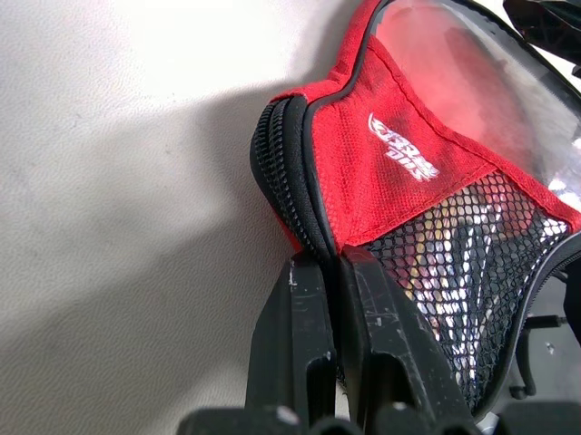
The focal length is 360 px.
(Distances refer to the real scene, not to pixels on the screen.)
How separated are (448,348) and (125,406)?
0.297 feet

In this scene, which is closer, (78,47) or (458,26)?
(78,47)

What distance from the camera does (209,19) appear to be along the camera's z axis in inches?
5.61

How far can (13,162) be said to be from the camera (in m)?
0.093

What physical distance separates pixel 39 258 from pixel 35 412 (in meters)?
0.036

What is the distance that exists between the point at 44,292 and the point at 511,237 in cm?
15.4

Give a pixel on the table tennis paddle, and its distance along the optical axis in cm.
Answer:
(473, 262), 12.2 cm

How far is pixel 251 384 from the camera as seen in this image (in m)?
0.060

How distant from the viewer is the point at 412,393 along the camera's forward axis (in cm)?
5.7

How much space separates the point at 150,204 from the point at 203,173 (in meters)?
0.021

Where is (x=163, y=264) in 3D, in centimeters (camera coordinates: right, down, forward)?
(-3.7, 1.2, 10.4)

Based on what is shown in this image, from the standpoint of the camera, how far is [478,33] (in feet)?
0.666

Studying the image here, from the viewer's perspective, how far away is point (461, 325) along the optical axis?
0.110m

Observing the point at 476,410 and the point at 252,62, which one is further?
the point at 252,62

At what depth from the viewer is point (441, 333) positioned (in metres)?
0.107

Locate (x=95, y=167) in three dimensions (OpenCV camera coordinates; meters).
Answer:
(-0.057, -0.016, 0.104)

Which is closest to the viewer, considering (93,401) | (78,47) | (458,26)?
(93,401)

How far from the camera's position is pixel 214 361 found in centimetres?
10.3
